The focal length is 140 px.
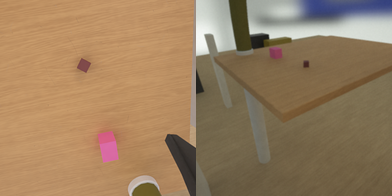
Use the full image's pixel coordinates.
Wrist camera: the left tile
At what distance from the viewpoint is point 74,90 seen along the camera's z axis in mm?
325

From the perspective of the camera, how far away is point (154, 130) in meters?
0.382

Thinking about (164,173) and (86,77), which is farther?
(164,173)

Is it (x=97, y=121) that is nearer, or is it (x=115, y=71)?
(x=115, y=71)

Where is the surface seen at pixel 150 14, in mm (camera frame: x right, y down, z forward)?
(107, -170, 293)

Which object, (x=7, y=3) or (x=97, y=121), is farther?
(x=97, y=121)

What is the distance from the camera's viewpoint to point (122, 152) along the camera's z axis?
392 millimetres

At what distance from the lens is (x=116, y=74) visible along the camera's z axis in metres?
0.324

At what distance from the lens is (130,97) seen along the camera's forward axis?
0.345m

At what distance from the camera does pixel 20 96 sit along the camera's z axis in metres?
0.316

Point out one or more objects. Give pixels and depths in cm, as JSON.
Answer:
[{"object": "block", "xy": [108, 146], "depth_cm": 33.0}, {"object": "cube", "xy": [83, 65], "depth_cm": 28.9}]

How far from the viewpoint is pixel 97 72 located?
31.8 cm

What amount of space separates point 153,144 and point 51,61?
0.335 meters

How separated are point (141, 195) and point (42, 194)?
0.898 feet

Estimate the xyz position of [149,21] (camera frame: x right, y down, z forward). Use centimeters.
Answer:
(10.6, -15.8, 29.7)

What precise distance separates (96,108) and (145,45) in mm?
180

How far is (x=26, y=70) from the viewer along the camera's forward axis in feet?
0.987

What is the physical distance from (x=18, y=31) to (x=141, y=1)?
0.247m
